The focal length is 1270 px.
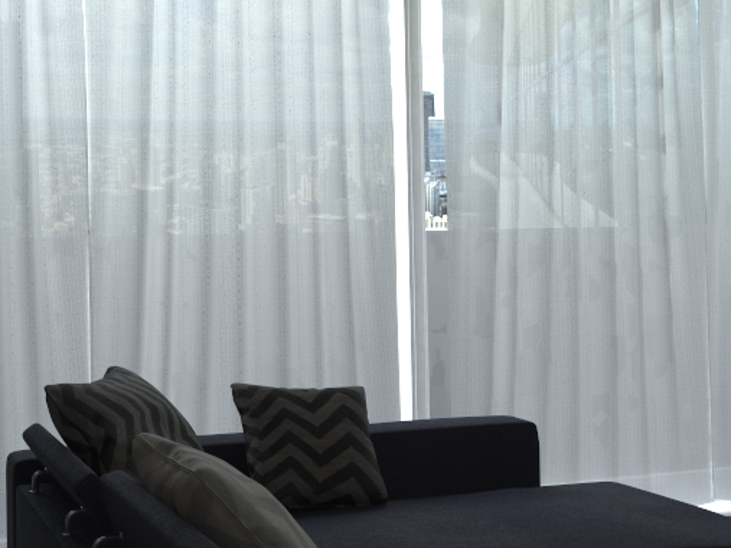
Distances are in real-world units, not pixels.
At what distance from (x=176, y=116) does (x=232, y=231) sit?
438 millimetres

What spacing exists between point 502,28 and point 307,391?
1.65m

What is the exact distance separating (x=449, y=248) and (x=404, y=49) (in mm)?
754

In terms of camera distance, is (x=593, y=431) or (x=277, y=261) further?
(x=593, y=431)

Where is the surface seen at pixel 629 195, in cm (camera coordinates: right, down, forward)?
(100, -30, 491)

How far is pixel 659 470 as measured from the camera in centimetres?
501

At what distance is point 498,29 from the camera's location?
4607 mm

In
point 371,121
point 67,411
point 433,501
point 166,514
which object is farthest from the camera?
point 371,121

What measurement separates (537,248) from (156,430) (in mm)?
1948

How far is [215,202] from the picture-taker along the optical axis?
431 cm

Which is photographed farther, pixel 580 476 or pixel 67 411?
pixel 580 476

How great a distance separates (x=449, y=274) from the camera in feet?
15.1

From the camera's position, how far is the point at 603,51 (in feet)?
15.8

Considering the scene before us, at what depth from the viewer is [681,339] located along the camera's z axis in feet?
16.5

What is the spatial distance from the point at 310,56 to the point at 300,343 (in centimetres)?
101

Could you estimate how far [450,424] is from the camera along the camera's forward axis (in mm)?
3985

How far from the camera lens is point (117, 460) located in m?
3.09

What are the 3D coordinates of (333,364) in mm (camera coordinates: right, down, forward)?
(-114, 318, 4530)

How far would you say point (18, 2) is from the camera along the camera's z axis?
4002 millimetres

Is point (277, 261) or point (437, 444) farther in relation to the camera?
point (277, 261)

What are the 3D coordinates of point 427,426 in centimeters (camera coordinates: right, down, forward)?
(19, 47, 396)

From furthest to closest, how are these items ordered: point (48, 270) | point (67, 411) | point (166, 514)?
point (48, 270) → point (67, 411) → point (166, 514)

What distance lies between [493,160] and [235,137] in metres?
0.95
